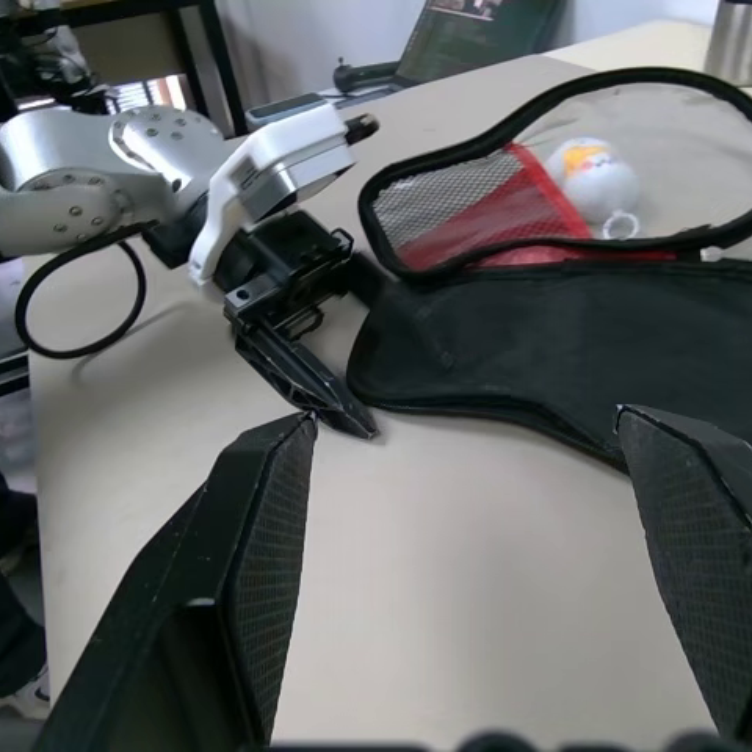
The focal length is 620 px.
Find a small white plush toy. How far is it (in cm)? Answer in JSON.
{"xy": [596, 180], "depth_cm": 36.7}
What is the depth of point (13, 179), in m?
0.265
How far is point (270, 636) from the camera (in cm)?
7.3
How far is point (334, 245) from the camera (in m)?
0.300
